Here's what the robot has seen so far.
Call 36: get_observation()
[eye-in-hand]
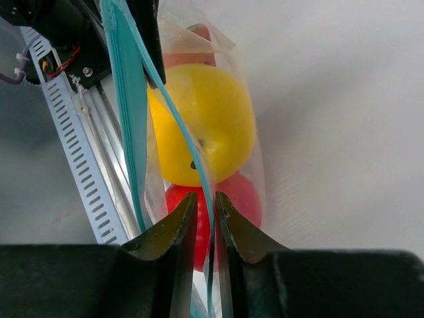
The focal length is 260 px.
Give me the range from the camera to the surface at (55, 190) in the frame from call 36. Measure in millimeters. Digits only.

347

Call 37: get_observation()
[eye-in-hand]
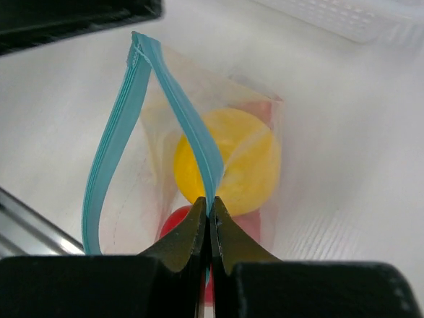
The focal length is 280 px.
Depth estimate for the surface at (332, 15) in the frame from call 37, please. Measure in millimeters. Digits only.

279

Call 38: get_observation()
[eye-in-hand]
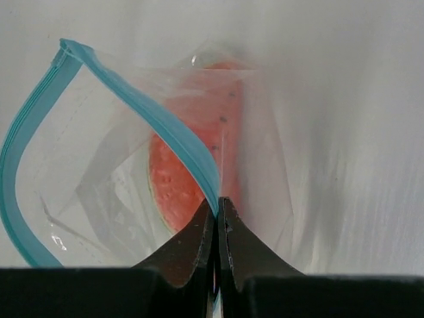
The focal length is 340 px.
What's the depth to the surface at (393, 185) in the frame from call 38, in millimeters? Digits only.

205

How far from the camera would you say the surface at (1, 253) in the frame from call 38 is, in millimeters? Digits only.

399

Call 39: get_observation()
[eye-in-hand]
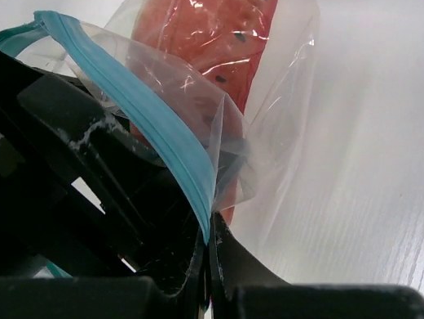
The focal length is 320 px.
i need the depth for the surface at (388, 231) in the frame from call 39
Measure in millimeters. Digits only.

238

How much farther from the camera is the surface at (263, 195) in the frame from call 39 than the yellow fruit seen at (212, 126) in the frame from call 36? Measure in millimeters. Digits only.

125

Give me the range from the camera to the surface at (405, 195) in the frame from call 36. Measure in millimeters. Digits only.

238

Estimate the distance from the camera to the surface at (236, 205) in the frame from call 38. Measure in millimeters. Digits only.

253

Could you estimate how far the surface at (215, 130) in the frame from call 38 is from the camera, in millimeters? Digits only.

261

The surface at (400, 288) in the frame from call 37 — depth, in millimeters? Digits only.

32

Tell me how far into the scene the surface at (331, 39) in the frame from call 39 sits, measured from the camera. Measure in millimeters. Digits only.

277

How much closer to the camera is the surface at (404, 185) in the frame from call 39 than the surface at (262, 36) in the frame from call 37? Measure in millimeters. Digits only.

95

